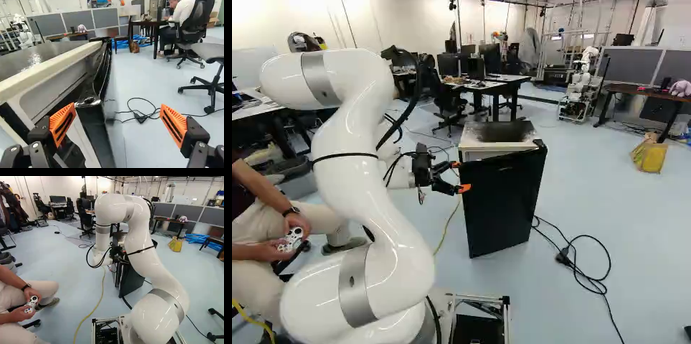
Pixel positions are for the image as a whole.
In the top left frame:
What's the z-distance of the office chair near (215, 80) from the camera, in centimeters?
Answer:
106.9 cm.
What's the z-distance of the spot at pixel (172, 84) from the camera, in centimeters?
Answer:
148.0 cm.
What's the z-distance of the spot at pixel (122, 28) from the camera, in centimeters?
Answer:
375.6 cm.
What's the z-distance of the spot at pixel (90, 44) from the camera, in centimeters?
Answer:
43.3 cm.
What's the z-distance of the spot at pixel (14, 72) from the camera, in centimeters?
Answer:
26.0 cm.
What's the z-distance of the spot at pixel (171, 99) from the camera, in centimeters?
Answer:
123.2 cm.
